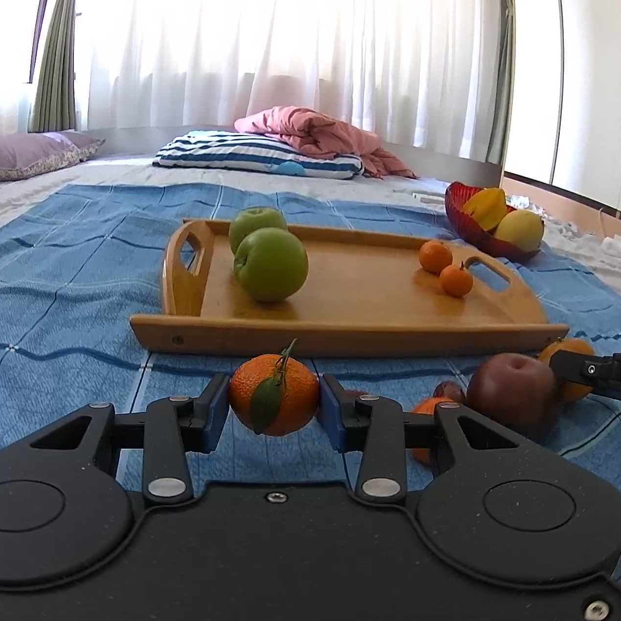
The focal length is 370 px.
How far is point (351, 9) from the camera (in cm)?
133.9
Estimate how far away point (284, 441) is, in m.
0.171
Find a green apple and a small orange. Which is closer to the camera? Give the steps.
Green apple: pixel (271, 259), depth ≈ 27.4 cm
Small orange: pixel (434, 255), depth ≈ 39.2 cm
Comparison: 27.4 < 39.2
Closer: green apple
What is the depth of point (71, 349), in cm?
21.1
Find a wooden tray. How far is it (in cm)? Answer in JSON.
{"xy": [366, 299], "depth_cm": 32.6}
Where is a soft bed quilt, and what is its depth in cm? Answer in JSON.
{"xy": [12, 334], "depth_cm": 22.2}
